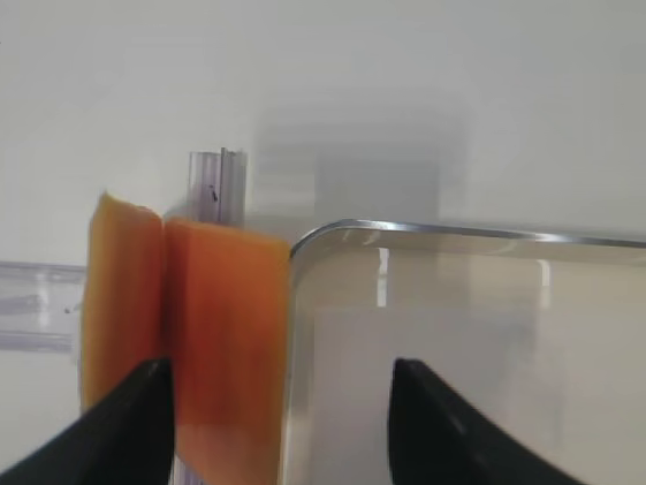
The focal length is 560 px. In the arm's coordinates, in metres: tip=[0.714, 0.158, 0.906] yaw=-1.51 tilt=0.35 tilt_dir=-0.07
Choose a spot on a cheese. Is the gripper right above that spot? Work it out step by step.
Cheese: pixel (220, 357)
Going straight down, the gripper lands at: (276, 354)
Gap right in the image ≈ -0.016 m
Gap up in the image ≈ -0.006 m
Image right, in the arm's axes = (cos(yaw), sin(yaw)) = (cos(-1.51), sin(-1.51)) = (0.061, -0.998)
Image up, in the arm's axes = (-sin(yaw), cos(yaw)) = (0.998, 0.061)
Move = gap right × image right + gap up × image up = -0.016 × (0.061, -0.998) + (-0.006) × (0.998, 0.061) = (-0.007, 0.016) m
New position = tip + move = (0.714, 0.158) + (-0.007, 0.016) = (0.707, 0.174) m
Length of the move = √((-0.007)² + 0.016²) = 0.017 m
Lined up (within 0.02 m)? 0.017 < 0.02, so yes
